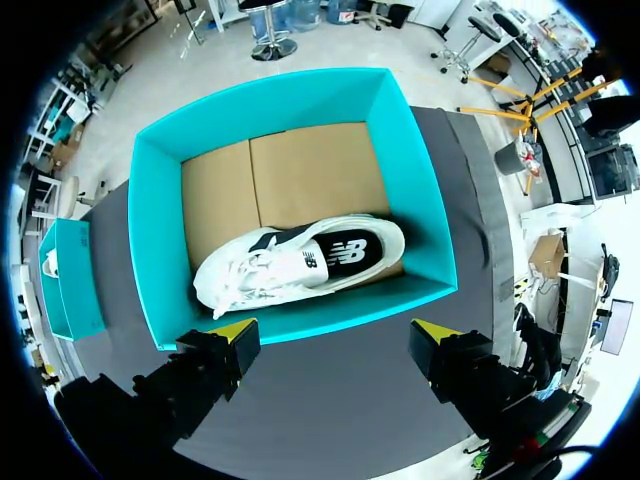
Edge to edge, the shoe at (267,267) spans 82 millimetres.
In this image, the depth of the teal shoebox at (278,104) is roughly 240 millimetres.
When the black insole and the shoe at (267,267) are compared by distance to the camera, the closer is the shoe.
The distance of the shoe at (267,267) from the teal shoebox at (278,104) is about 225 millimetres.
